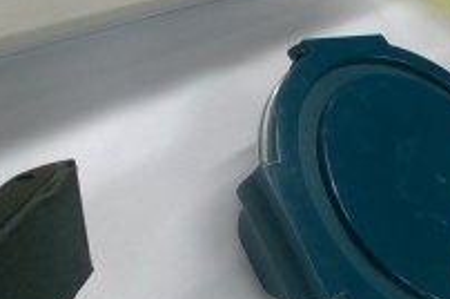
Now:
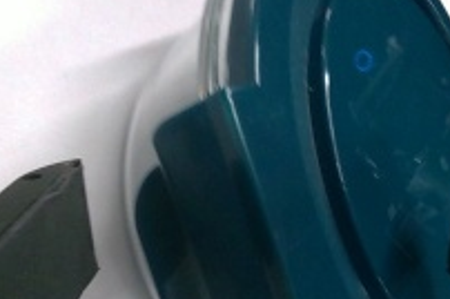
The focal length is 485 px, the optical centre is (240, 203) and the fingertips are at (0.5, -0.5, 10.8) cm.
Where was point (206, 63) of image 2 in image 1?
[261, 154]
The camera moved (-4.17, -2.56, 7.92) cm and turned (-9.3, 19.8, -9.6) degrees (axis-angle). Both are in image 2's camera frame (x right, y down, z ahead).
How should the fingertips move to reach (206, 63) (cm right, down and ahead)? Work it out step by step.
Match in image 1: (261, 154)
Lens distortion: small
Corrected for the turn = (261, 154) rotated by (9.3, -19.8, 9.6) degrees = (103, 58)
Shift in x = 103 - 206 = -103 px
Pixels from centre = 103 - 240 = -137 px
Depth = (focal length * move right - pixels from centre * move ahead) / shift = (485 * (-4.17) - (-137) * 7.92) / (-103) = (-2022.45 - (-1085.04)) / (-103) = -937.41 / (-103) = 9.1 cm
Right of the camera = (x - centre x) * depth / focal length = (206 - 240) * 9.1 / 485 = -0.6 cm
Down from the camera = (y - centre y) * depth / focal length = (63 - 203) * 9.1 / 485 = -2.6 cm
Offset = (right, down, depth) - fingertips = (-0.6, -2.6, 9.1) - (0.5, -0.5, 10.8) = (-1.1, -2.1, -1.7) cm
Between the fingers? no
